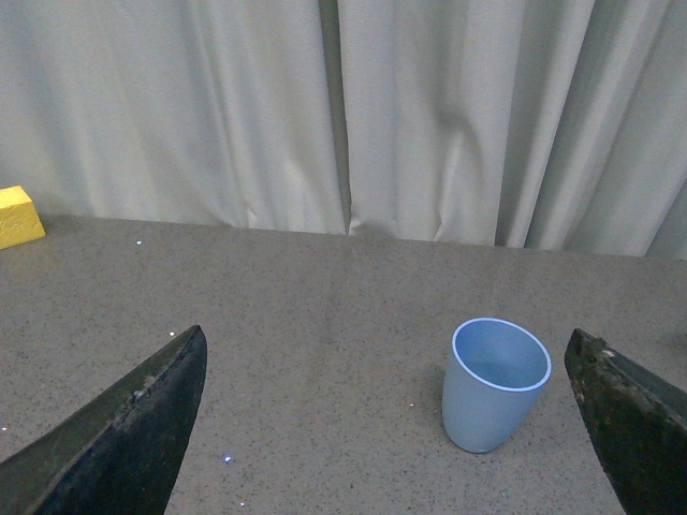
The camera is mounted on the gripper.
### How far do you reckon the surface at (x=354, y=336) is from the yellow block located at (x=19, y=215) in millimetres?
~503 millimeters

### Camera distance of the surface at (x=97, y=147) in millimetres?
~614 millimeters

